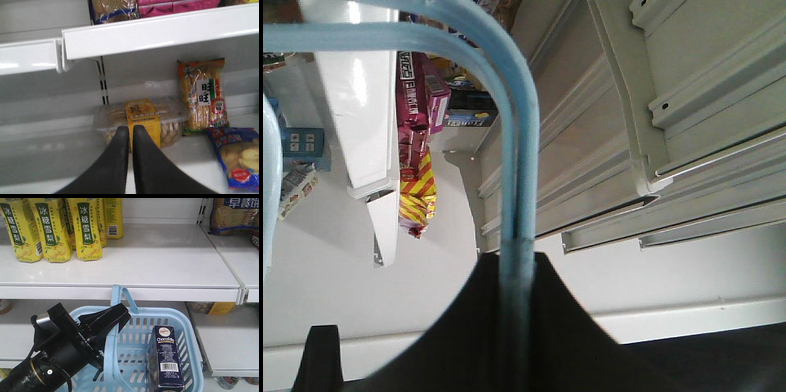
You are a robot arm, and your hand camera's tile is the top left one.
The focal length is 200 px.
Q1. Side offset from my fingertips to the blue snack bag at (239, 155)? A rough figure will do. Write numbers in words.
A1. Right twenty-two centimetres

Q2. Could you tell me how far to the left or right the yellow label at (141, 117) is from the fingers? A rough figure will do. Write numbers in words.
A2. Right three centimetres

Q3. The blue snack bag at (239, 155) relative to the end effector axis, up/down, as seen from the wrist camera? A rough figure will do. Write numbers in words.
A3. Down twenty centimetres

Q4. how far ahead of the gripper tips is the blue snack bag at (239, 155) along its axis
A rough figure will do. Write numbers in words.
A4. Twenty-three centimetres

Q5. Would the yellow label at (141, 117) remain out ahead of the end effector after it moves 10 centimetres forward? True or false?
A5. True

